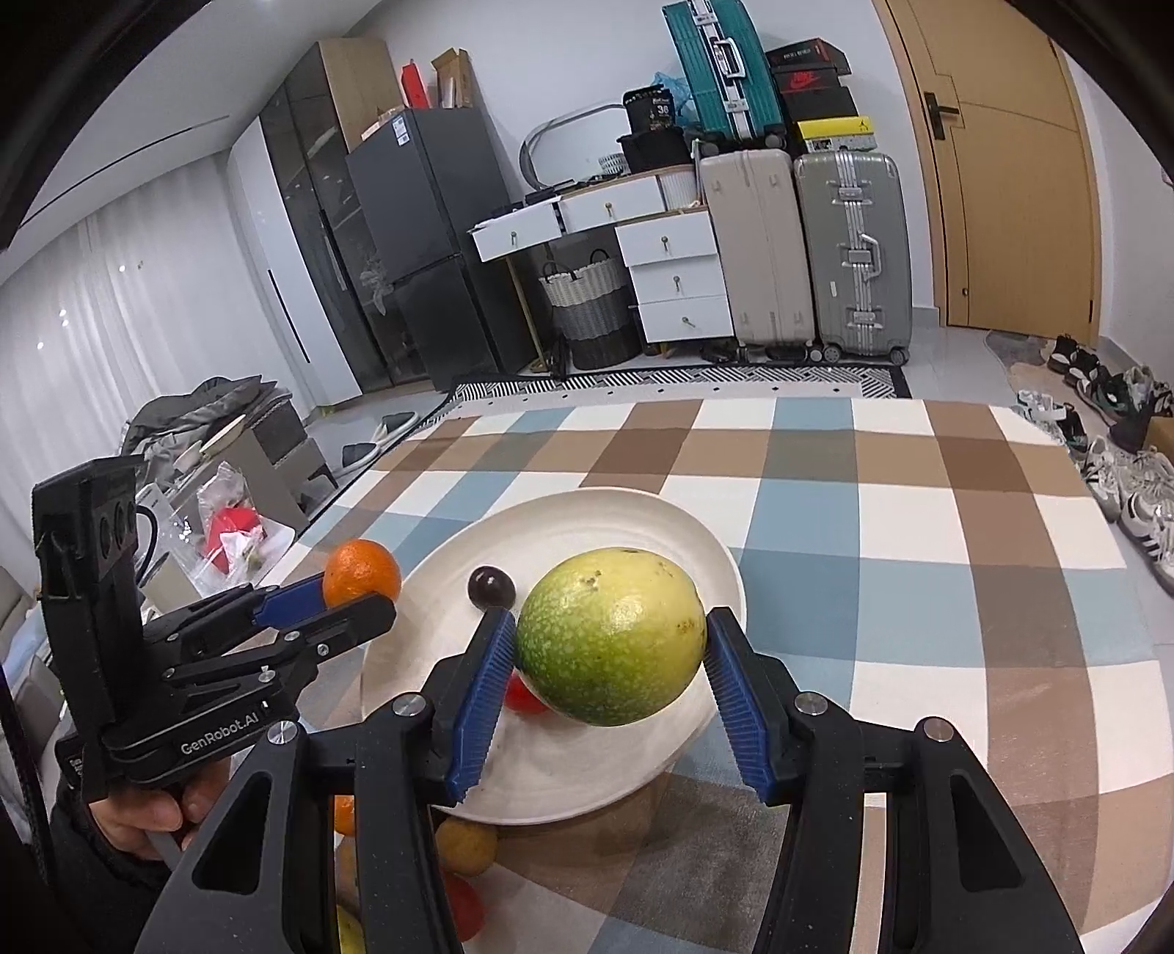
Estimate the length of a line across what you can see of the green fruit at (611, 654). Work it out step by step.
True size ~ 4.8 cm
Edges: (611, 547), (611, 726)
Size in the image = 726 - 547 = 179 px
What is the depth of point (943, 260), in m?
1.411
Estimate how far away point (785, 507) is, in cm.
28.5
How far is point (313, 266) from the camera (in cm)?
228.3
